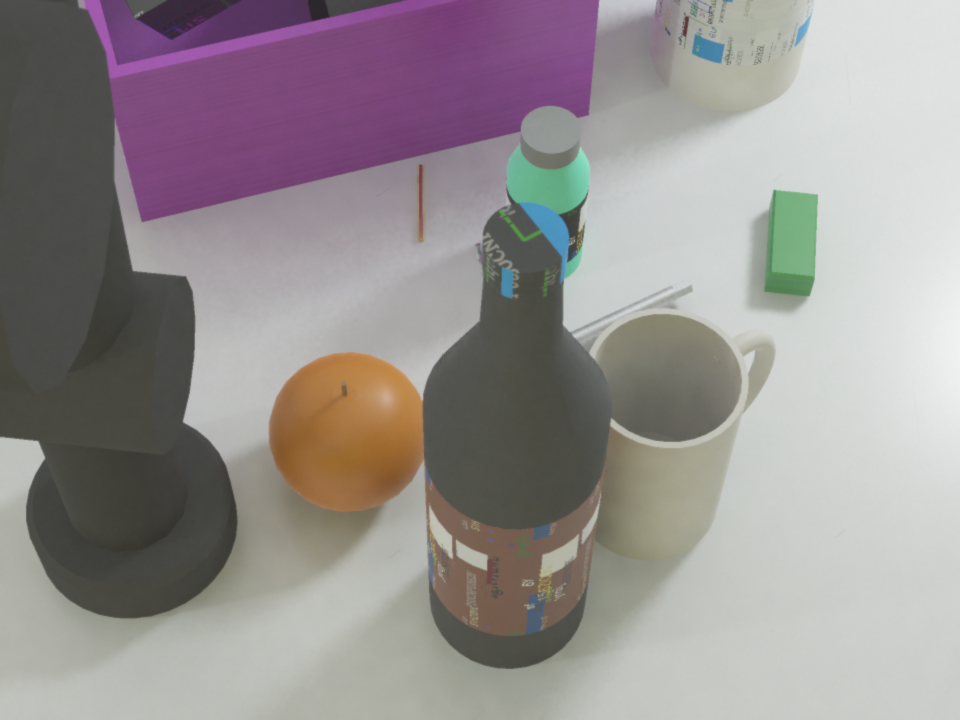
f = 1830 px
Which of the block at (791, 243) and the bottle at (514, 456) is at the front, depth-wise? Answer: The bottle.
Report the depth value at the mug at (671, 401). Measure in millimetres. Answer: 904 mm.
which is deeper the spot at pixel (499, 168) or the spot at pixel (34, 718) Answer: The spot at pixel (499, 168).
